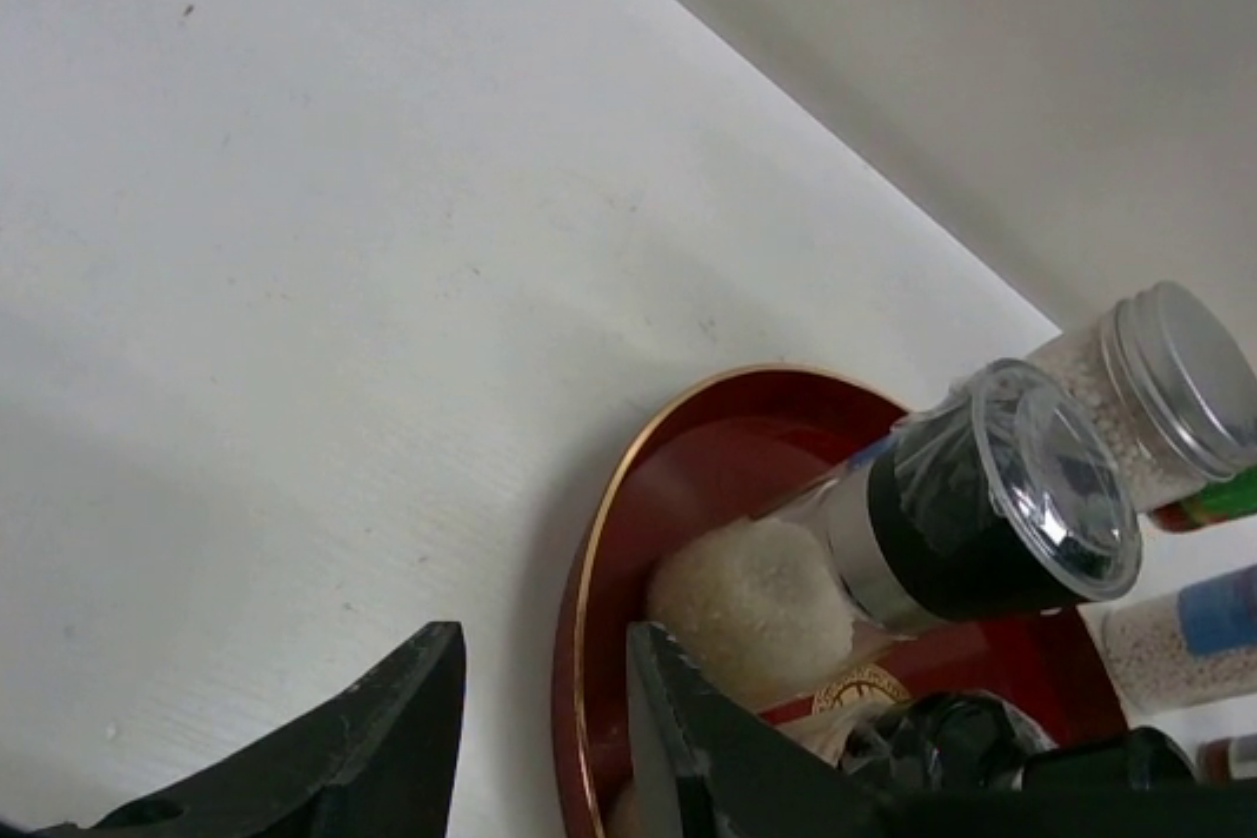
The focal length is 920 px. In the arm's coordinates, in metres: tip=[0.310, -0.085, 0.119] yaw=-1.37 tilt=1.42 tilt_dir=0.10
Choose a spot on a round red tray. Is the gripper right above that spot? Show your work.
Round red tray: at (759, 431)
Where the gripper would land: (308, 779)
Offset right in the picture ~ 0.163 m
Offset up in the picture ~ 0.163 m
Picture right, in the arm's axes = (cos(yaw), sin(yaw)) = (cos(-1.37), sin(-1.37)) = (0.199, -0.980)
Picture up, in the arm's axes = (-sin(yaw), cos(yaw)) = (0.980, 0.199)
Move = offset right * picture right + offset up * picture up = 0.163 * (0.199, -0.980) + 0.163 * (0.980, 0.199) = (0.192, -0.127) m
Target = tip + move = (0.310, -0.085) + (0.192, -0.127) = (0.502, -0.212) m
Length of the move = sqrt(0.192**2 + (-0.127)**2) = 0.230 m
Lined up (within 0.02 m)? 0.230 >= 0.02, so no
